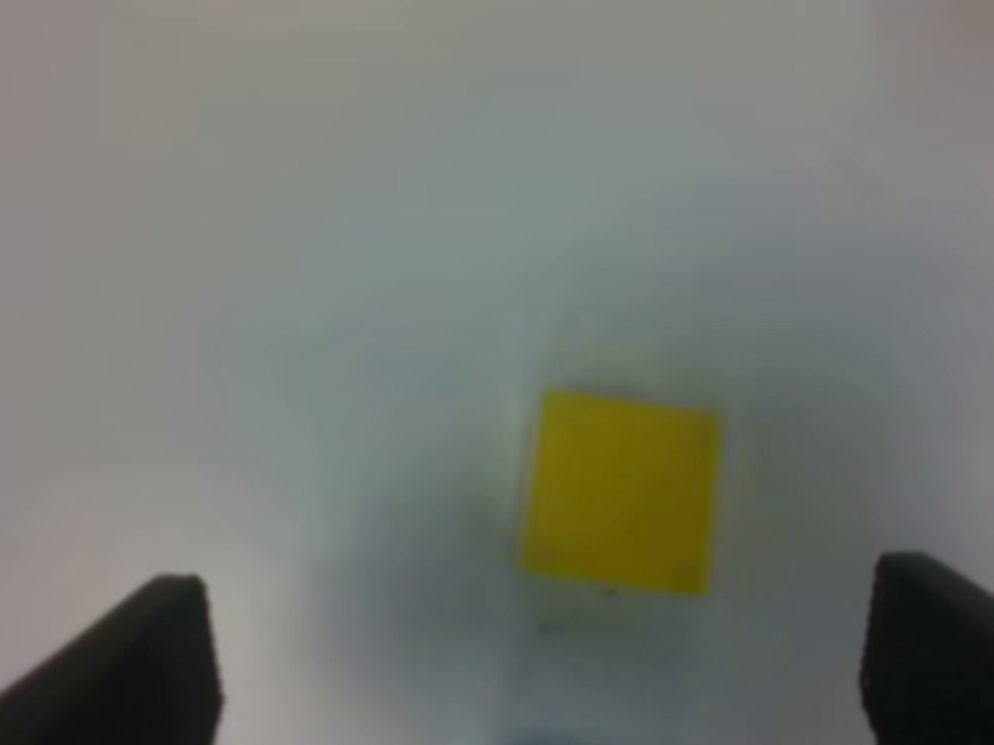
[request] How far into the scene is the yellow cube, counting from the camera? No need to be exact.
[reply] 0.20 meters
[request] Determine the physical width of the yellow cube. No need to be exact.
[reply] 0.04 meters
